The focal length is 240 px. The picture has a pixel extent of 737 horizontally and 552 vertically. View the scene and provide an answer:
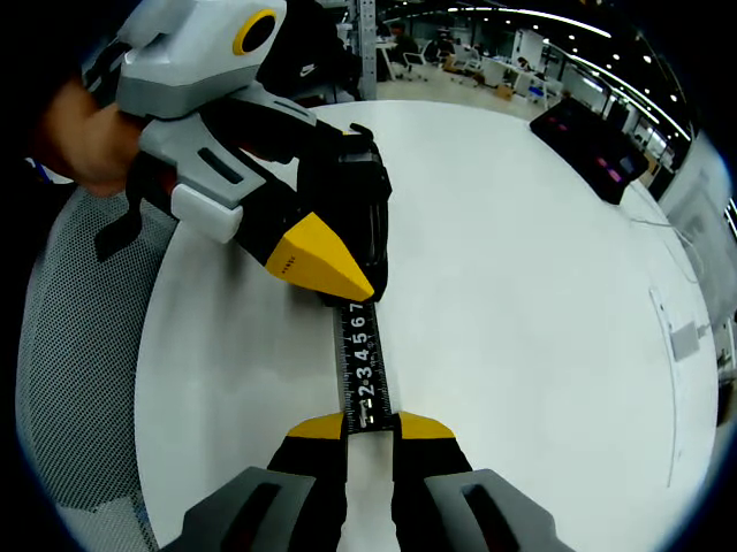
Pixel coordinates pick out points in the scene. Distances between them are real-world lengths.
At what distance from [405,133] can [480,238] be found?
18.8 centimetres

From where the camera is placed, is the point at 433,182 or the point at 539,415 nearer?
the point at 539,415

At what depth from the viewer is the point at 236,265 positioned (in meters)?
0.18

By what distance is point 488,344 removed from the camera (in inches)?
5.62

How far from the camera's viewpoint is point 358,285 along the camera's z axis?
0.369 ft

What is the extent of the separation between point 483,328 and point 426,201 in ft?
0.39

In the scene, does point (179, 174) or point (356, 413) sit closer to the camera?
point (179, 174)

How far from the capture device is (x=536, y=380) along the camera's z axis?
0.13 meters

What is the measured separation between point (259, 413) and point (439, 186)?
0.776 ft

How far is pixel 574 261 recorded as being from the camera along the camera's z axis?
0.567 ft

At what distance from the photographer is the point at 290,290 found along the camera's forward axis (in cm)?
16.5

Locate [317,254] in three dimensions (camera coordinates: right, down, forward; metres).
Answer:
(-0.022, -0.016, 0.099)

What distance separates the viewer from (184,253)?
188mm

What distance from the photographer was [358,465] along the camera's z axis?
0.369ft

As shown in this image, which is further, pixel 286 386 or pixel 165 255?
pixel 165 255

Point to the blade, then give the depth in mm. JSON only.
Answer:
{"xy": [361, 358], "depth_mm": 120}

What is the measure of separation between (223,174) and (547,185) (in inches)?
13.01

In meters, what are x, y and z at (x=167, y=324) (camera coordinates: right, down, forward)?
(-0.172, 0.026, 0.153)
